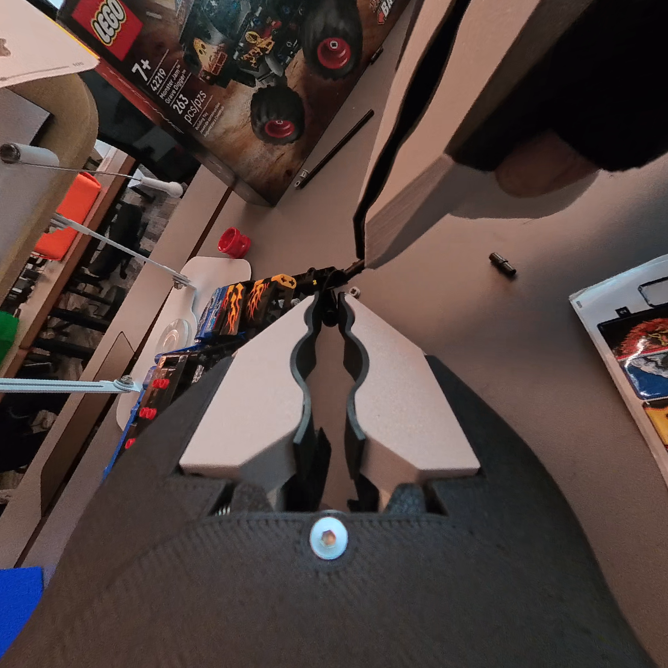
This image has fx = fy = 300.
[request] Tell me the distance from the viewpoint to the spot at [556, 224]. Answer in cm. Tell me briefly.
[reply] The distance from the camera to the spot at [556, 224] is 15.5 centimeters.
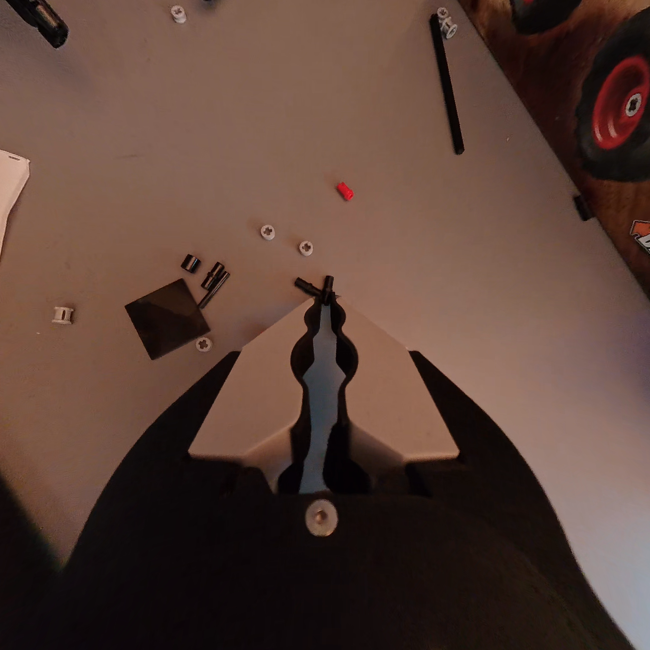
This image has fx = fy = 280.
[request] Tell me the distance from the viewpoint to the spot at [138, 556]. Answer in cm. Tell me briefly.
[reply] The distance from the camera to the spot at [138, 556] is 4.5 centimeters.
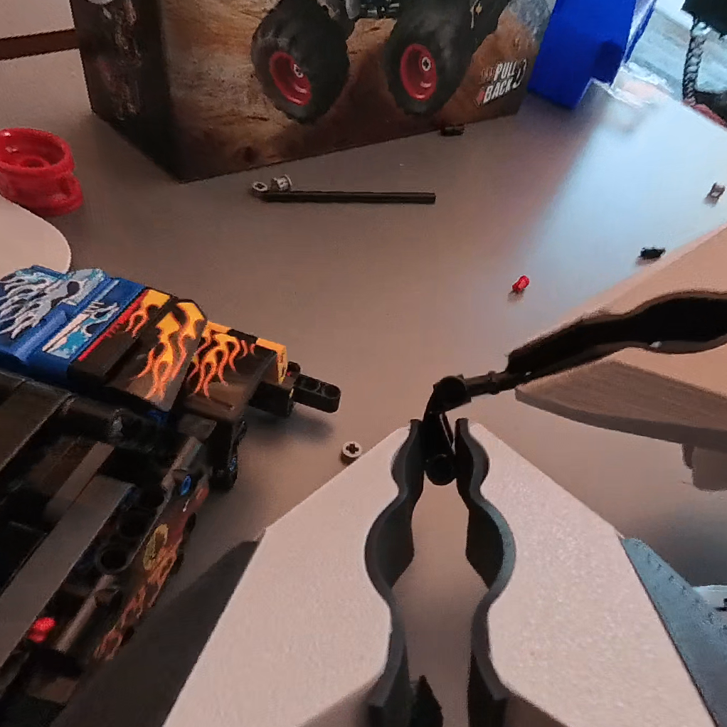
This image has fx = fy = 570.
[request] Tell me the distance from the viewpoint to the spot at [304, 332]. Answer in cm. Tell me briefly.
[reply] The distance from the camera to the spot at [304, 332] is 26.0 centimeters.
